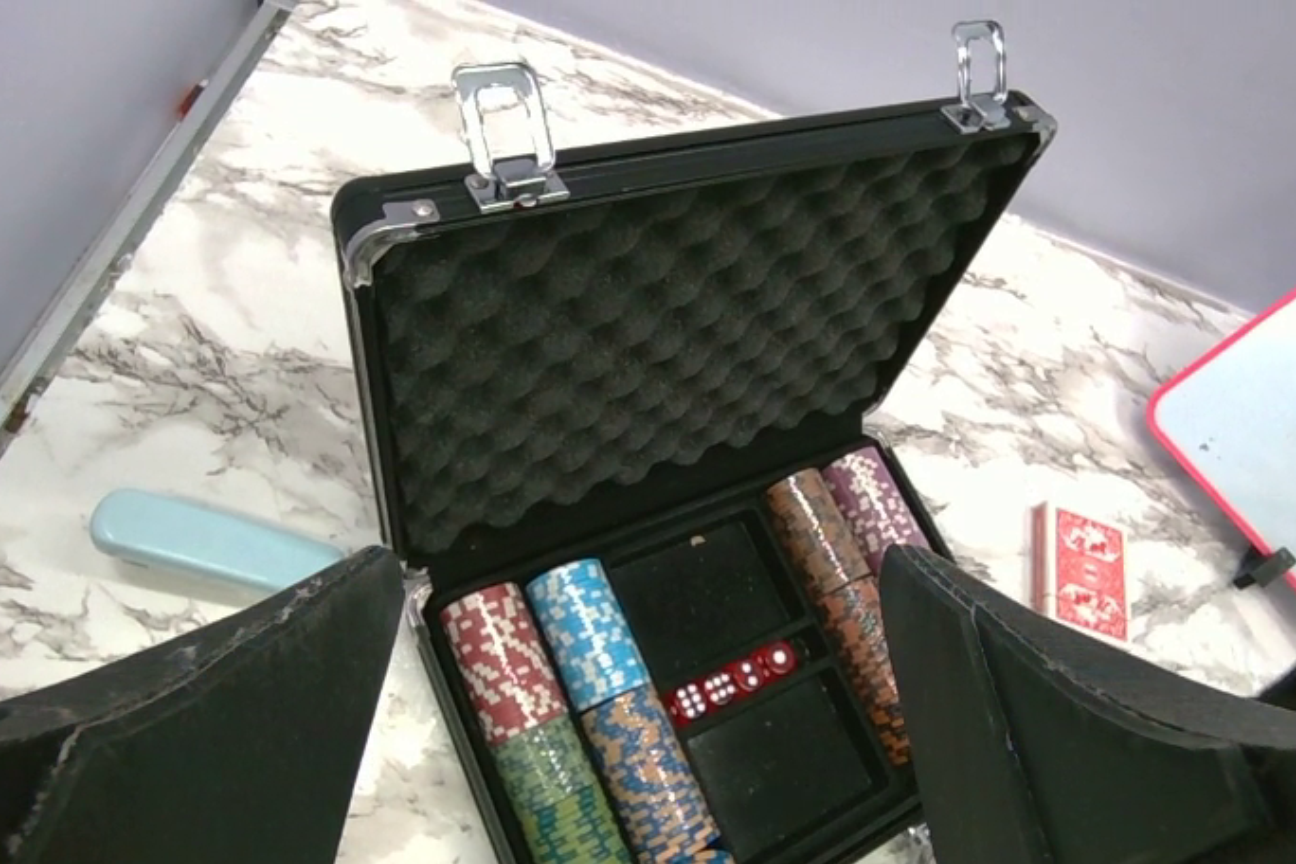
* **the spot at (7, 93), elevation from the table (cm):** 7.2
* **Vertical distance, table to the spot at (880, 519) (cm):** 4.5
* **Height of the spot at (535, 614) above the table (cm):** 3.2
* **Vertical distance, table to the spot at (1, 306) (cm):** 0.0
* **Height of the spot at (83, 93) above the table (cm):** 3.6
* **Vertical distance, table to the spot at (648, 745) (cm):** 4.7
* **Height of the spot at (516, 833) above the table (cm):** 3.2
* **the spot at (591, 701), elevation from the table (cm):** 4.2
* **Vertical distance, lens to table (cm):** 43.2
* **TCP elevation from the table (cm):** 29.4
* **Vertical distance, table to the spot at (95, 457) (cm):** 0.0
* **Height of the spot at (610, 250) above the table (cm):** 20.1
